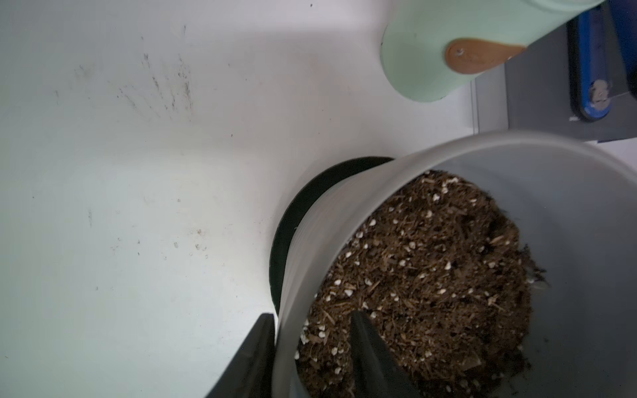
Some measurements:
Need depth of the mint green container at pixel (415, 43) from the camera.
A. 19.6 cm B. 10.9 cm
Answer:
A.
